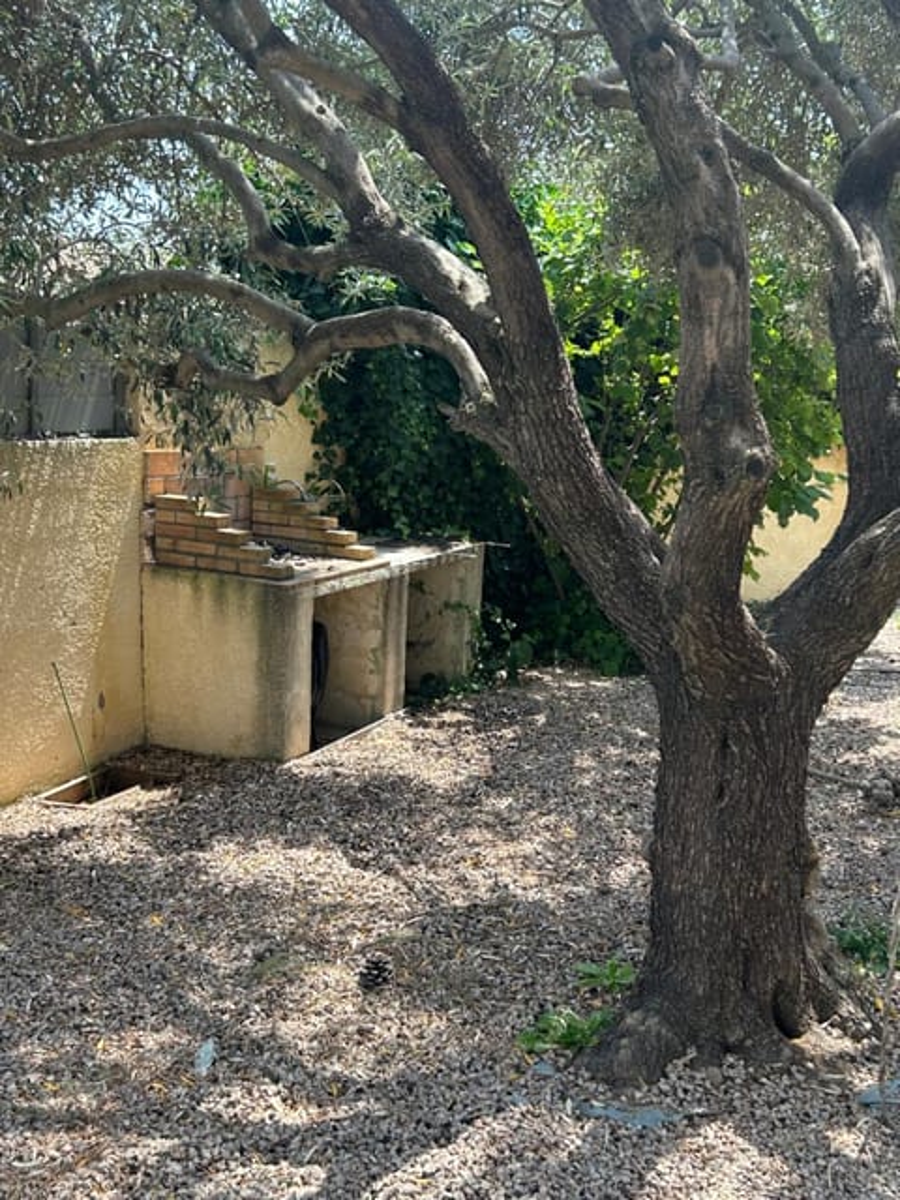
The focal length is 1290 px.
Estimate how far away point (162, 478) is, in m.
7.605
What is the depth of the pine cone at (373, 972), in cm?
477.0
